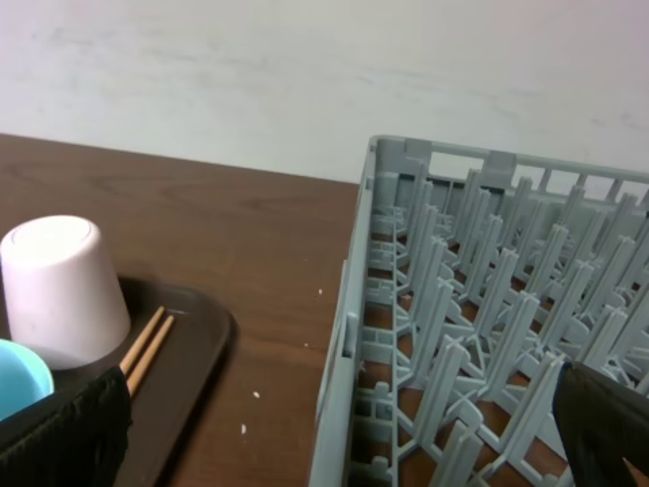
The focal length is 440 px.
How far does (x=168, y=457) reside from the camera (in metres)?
0.252

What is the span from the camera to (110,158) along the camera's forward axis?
602mm

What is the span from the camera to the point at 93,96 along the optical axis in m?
0.598

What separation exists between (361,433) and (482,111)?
43.4 centimetres

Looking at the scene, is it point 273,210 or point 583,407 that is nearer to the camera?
point 583,407

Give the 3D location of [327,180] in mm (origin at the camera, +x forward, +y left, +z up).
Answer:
(613, -5, 88)

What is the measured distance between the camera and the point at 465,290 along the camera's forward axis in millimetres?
406

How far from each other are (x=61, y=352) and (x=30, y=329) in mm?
24

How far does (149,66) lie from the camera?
1.872 feet

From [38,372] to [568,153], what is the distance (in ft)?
1.962

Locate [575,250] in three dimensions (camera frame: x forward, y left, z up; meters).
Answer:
(0.476, -0.276, -0.008)

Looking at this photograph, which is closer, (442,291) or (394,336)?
(442,291)

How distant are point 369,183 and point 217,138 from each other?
315 millimetres

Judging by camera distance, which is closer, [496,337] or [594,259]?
[496,337]

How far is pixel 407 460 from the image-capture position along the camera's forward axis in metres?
0.261

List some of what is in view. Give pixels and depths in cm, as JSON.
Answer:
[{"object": "cup", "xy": [62, 291], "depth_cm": 27.0}]

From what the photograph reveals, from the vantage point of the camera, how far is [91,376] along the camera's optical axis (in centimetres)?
29.2

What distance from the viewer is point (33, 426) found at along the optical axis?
0.068 m
